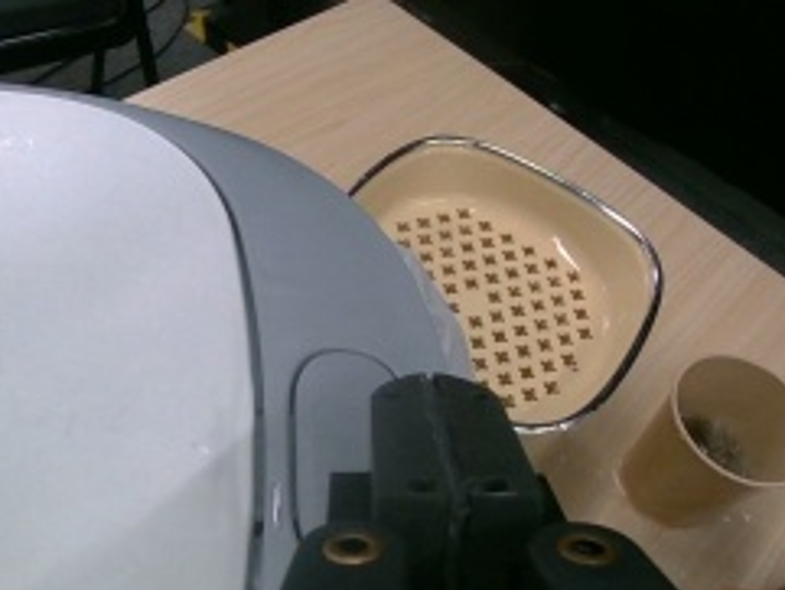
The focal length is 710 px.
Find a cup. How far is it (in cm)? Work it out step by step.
Pixel: (685, 461)
Opposite edges: (675, 524), (773, 374)
Apparent size = √((773 − 675)² + (524 − 374)²) = 179 px
True size ≈ 9.3 cm
Distance = focal length × true size ÷ apparent size = 710 × 9.3 ÷ 179 = 36.9 cm
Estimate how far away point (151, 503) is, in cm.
10.9
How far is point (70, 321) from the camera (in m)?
0.122
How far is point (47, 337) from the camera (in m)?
0.120
